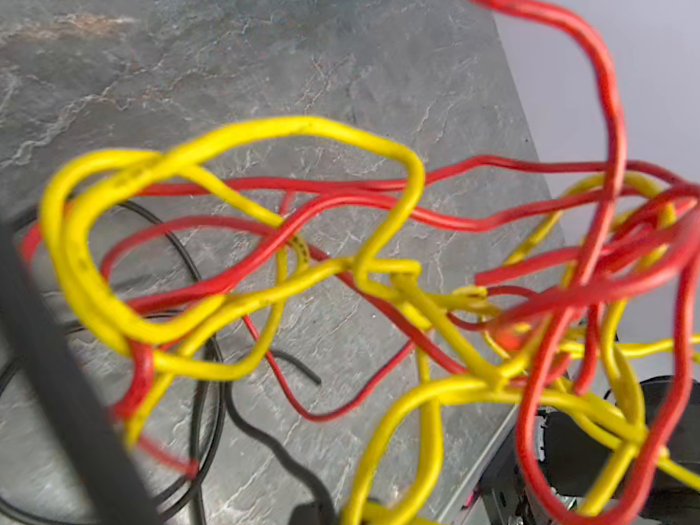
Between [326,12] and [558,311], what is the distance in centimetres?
32.7

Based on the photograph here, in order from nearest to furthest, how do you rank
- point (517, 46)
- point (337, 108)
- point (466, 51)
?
1. point (337, 108)
2. point (466, 51)
3. point (517, 46)

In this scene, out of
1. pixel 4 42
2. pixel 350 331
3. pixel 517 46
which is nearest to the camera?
pixel 4 42

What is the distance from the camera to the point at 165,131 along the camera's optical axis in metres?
0.24

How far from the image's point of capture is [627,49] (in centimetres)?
60.5

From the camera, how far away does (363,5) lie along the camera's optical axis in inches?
15.88

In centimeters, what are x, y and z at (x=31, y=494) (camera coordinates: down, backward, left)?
(7.2, -17.5, 10.7)

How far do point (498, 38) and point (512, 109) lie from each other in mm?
88

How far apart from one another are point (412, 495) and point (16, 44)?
21.1 cm

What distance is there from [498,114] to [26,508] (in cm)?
53.3

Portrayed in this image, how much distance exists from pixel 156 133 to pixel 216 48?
0.218ft

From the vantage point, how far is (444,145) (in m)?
0.46

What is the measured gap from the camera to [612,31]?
605 mm

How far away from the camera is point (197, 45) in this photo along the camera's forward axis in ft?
0.88

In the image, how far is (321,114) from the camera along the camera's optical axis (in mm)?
335

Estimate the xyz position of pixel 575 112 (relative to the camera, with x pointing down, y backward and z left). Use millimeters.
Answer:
(-168, -632, -265)

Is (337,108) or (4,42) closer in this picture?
(4,42)

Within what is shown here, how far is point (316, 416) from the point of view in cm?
28.0

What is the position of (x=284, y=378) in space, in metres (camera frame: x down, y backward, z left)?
(0.054, -0.269, 0.033)

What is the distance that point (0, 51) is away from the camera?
192mm

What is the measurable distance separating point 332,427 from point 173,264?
0.12m

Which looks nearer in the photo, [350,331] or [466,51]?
[350,331]

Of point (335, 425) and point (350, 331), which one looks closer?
point (335, 425)
